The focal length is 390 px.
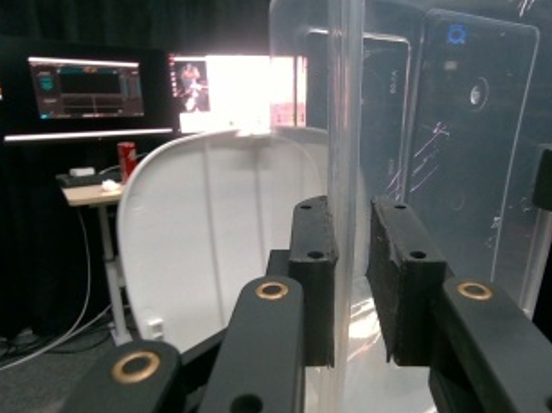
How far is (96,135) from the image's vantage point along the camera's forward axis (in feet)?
5.268

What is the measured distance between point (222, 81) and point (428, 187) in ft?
5.826

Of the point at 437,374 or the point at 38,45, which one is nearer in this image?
the point at 437,374

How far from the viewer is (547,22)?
143 mm

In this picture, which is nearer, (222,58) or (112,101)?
(112,101)

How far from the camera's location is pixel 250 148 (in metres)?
0.232

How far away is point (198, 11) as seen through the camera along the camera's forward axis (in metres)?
1.908

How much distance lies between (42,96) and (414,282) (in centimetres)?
172.0

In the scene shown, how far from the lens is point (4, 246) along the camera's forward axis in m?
1.716

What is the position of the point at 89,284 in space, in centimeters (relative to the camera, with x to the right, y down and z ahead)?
(-84.6, 35.7, 184.5)

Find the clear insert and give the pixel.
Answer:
[470, 155]

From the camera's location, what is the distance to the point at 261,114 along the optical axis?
1.944 meters

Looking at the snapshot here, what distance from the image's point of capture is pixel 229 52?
199.6 cm

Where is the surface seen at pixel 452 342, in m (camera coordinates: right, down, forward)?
(0.030, 0.023, 0.063)

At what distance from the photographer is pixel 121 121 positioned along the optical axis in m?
1.645

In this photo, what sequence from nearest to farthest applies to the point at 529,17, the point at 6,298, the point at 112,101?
the point at 529,17, the point at 112,101, the point at 6,298

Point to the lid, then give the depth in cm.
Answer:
(200,227), 22.2 cm

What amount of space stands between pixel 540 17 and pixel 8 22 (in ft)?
6.459

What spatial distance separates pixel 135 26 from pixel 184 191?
1.875 metres
